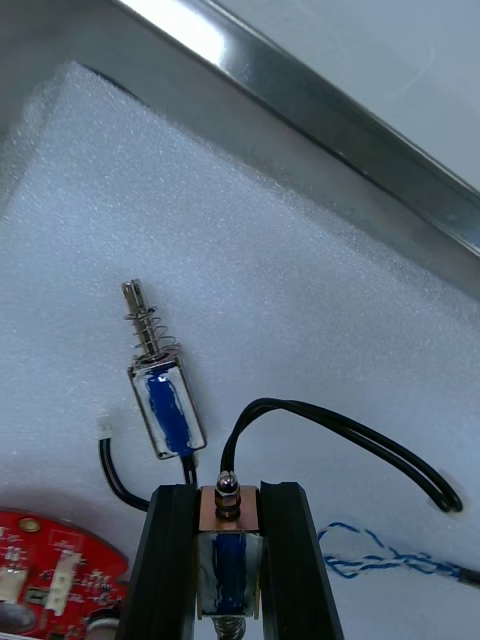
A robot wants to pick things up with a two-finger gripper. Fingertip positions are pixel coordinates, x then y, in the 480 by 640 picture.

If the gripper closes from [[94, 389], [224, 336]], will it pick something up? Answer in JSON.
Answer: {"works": true}

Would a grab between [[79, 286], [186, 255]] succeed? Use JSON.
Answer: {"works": false, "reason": "misses"}

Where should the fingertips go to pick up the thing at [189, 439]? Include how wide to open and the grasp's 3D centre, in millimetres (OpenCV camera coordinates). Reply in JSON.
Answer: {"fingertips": [[108, 402], [227, 370]], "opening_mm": 39, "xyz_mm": [-20, 24, 125]}

